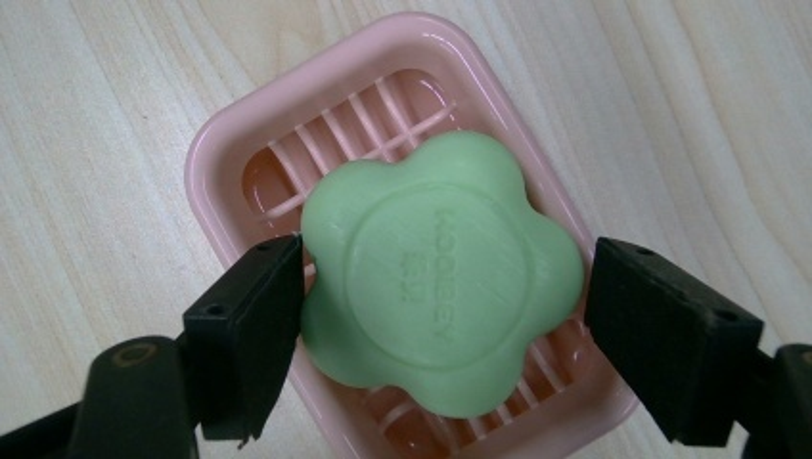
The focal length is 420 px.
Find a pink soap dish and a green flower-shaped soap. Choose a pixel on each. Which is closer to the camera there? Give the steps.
Pink soap dish: pixel (230, 144), depth ≈ 10.5 cm
Green flower-shaped soap: pixel (441, 278), depth ≈ 8.5 cm
Comparison: 8.5 < 10.5
Closer to the camera: green flower-shaped soap
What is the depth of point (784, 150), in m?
0.14
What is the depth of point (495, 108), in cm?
10.5
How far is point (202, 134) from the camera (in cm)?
10.4
